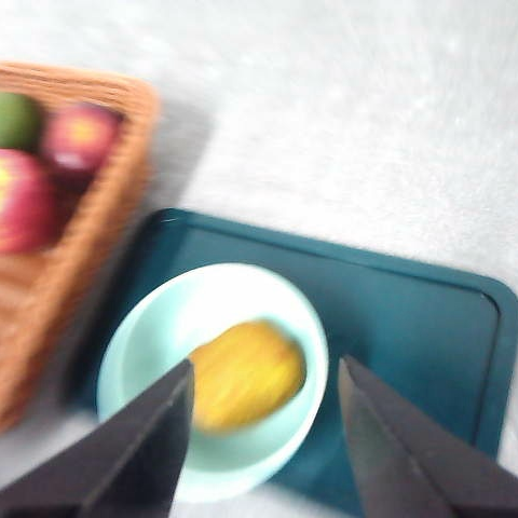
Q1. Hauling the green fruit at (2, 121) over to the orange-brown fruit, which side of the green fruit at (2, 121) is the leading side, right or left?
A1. right

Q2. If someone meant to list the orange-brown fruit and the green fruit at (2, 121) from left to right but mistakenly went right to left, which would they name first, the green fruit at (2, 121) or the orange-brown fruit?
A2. the orange-brown fruit

